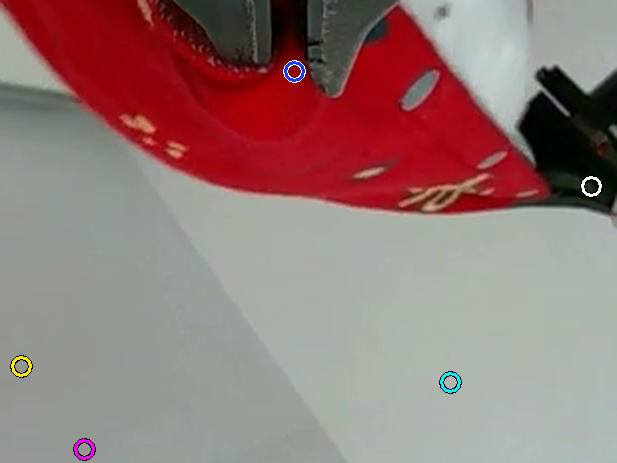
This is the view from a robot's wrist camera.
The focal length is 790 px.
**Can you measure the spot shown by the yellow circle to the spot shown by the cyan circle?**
506 millimeters.

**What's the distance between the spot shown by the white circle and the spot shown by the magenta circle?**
536 millimeters.

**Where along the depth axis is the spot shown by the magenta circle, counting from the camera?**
756 millimeters.

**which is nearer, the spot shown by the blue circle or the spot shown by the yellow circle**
The spot shown by the blue circle.

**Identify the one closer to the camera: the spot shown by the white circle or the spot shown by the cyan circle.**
The spot shown by the white circle.

